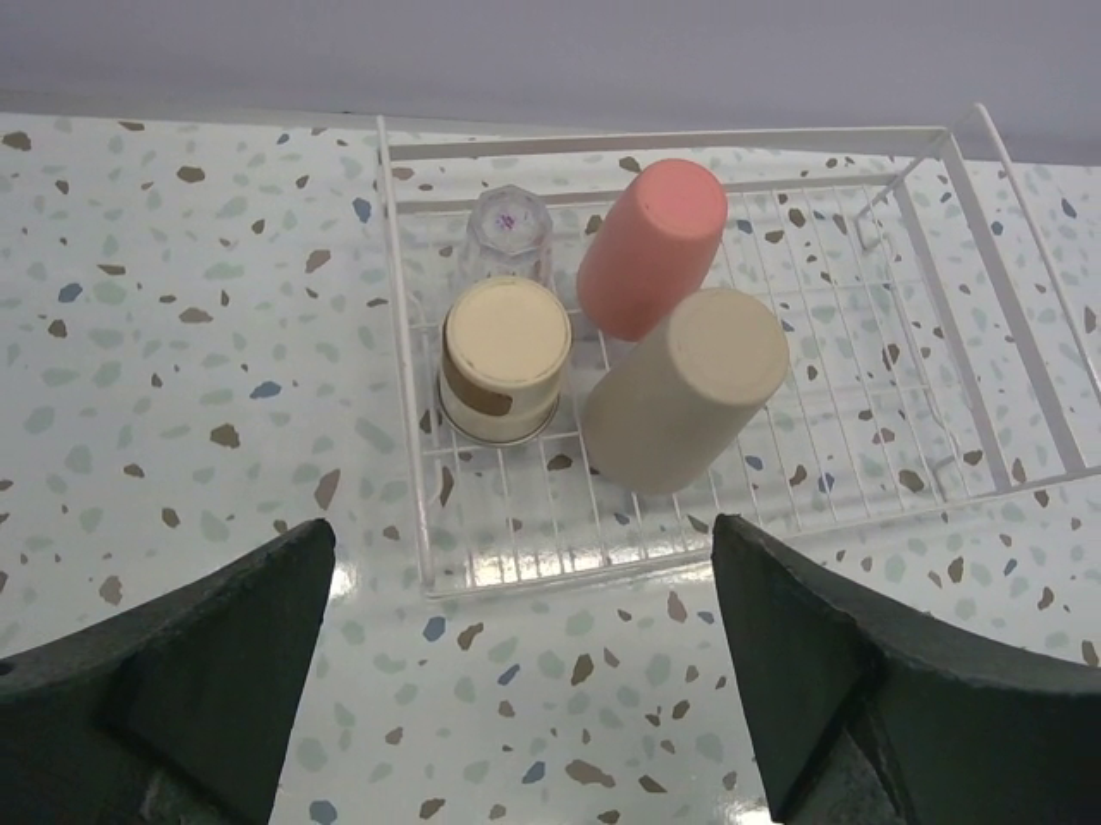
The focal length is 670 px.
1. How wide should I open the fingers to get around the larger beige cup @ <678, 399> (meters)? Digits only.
0.066
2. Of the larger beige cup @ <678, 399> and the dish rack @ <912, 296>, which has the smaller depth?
larger beige cup
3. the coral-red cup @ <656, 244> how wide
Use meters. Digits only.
0.065
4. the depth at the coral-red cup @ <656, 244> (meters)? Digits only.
0.359
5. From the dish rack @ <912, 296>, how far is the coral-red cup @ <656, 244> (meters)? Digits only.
0.315
